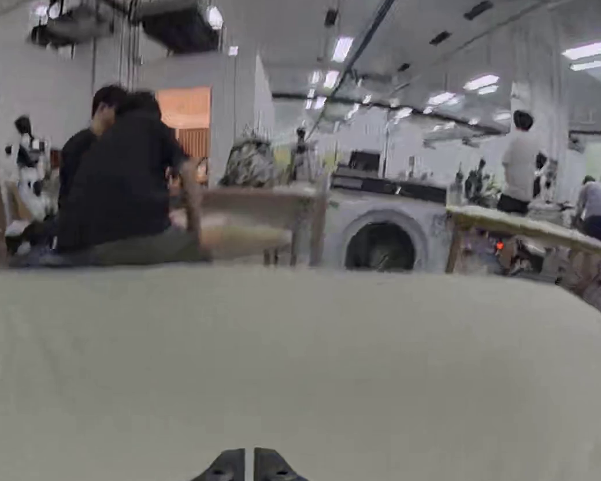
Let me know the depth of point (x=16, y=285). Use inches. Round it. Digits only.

25

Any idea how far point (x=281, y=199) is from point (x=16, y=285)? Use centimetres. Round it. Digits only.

118

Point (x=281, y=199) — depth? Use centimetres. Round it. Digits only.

158

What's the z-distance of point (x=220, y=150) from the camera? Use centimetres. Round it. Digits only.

622

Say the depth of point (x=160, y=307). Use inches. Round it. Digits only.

25

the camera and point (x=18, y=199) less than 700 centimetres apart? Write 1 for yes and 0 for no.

1

